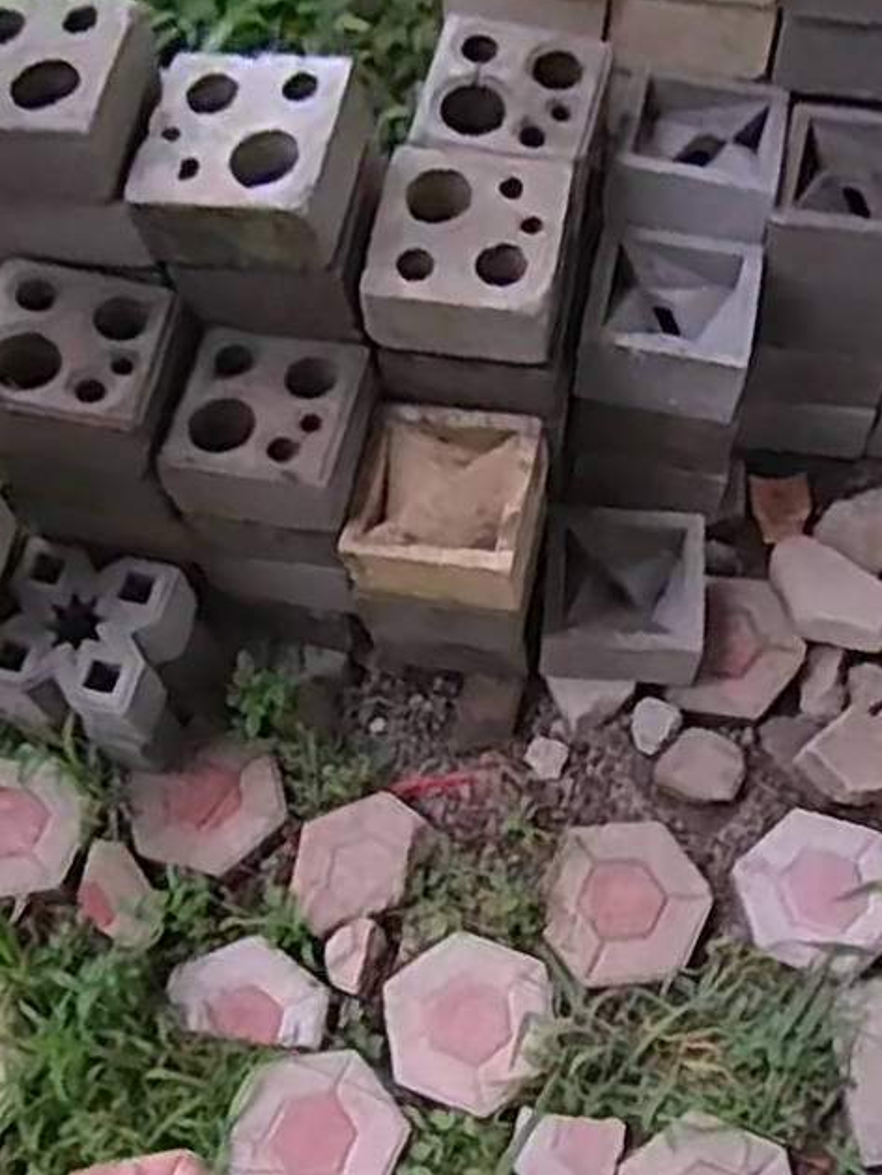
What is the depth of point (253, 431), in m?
1.34
